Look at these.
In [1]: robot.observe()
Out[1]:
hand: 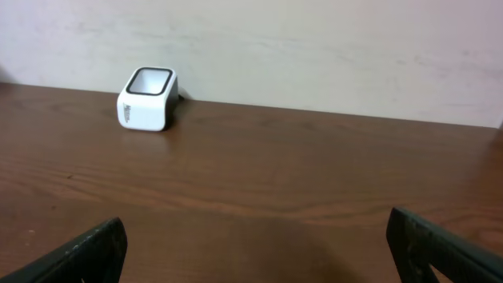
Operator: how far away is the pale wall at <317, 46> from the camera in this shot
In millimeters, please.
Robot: ~537mm
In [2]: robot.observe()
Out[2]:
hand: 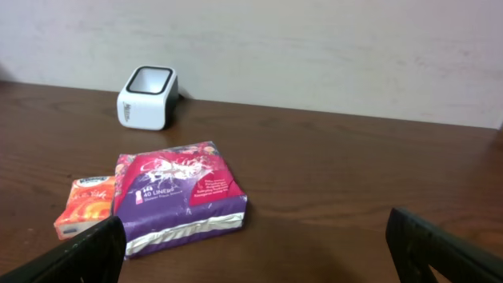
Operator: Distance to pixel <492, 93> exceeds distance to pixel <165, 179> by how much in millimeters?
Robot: ~282mm
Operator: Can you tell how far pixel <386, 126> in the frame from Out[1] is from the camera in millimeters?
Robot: ~569mm
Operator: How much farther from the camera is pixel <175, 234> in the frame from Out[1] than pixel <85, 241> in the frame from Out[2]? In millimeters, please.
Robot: 217mm
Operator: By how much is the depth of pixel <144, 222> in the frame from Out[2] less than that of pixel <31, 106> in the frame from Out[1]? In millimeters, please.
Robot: 298mm
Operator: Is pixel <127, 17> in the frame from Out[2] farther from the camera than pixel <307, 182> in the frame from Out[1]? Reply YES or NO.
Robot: YES
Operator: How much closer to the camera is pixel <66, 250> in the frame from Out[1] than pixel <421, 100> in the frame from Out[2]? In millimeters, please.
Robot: 504mm
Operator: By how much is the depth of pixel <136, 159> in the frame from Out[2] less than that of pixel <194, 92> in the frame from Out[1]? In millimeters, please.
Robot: 313mm
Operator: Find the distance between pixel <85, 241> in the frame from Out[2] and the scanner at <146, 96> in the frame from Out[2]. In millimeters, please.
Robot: ~419mm
